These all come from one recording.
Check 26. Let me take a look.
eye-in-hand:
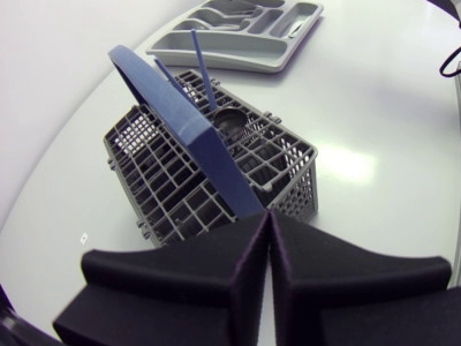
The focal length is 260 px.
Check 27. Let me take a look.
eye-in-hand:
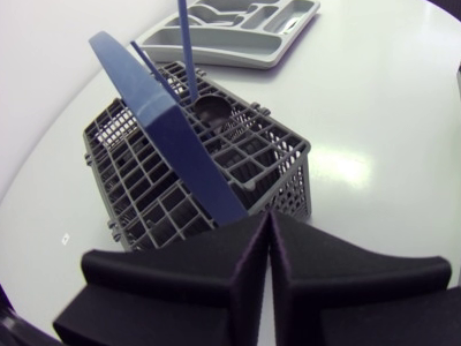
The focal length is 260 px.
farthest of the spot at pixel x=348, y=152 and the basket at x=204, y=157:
The spot at pixel x=348, y=152
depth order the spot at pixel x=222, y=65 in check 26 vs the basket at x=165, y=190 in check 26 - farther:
The spot at pixel x=222, y=65 in check 26
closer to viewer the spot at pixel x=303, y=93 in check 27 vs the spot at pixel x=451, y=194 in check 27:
The spot at pixel x=451, y=194 in check 27
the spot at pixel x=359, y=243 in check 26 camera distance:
25.6 cm
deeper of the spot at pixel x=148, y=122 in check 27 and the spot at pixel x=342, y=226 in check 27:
The spot at pixel x=342, y=226 in check 27
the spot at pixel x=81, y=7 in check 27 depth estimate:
55.5 cm
